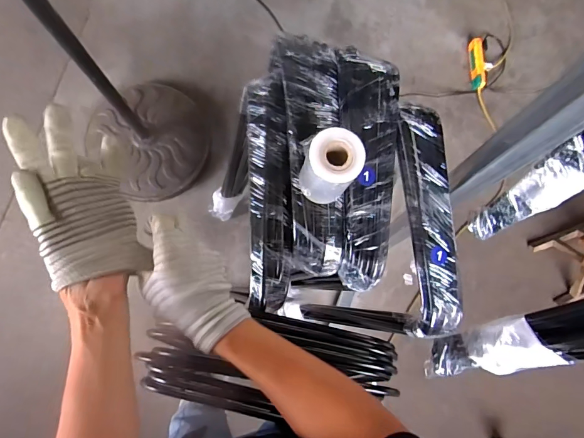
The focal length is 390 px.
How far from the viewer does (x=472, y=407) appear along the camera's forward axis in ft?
4.05

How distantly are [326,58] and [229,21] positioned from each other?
1.17 m

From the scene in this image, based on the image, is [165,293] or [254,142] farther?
[254,142]

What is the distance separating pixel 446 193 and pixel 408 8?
4.515ft

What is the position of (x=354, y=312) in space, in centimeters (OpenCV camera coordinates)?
(15.3, 23.0, 91.9)

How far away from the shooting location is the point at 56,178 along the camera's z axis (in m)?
0.40

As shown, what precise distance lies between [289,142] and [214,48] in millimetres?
1214

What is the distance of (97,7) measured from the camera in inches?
60.51

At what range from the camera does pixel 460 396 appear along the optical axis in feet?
4.02

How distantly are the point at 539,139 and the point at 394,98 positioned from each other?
223mm

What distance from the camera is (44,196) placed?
387mm

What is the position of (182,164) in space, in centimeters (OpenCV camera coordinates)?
(-36.8, -18.2, 135.3)

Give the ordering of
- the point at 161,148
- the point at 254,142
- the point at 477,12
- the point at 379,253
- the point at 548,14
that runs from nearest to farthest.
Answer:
the point at 379,253, the point at 254,142, the point at 161,148, the point at 477,12, the point at 548,14

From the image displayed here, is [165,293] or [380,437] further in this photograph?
[165,293]

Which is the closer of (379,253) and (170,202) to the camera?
(379,253)

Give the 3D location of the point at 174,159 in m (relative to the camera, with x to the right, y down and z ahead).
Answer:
(-0.390, -0.197, 1.344)

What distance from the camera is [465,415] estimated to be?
1238mm

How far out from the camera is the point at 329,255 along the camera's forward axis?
0.52 meters

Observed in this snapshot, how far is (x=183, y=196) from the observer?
1.36 meters

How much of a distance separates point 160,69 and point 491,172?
1.32m

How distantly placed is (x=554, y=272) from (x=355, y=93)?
4.134 feet

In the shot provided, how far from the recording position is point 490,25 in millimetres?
1471

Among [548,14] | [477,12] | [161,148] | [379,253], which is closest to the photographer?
[379,253]
